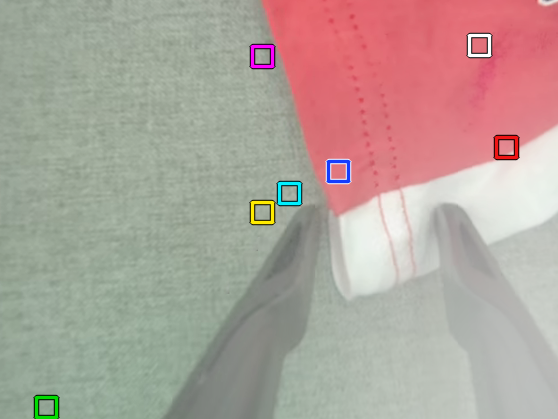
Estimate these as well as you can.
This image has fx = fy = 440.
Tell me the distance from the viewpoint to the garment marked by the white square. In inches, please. 4.3 inches
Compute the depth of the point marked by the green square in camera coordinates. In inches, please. 4.3 inches
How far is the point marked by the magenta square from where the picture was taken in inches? 4.5 inches
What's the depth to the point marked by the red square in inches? 4.2 inches
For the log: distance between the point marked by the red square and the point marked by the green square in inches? 5.1 inches
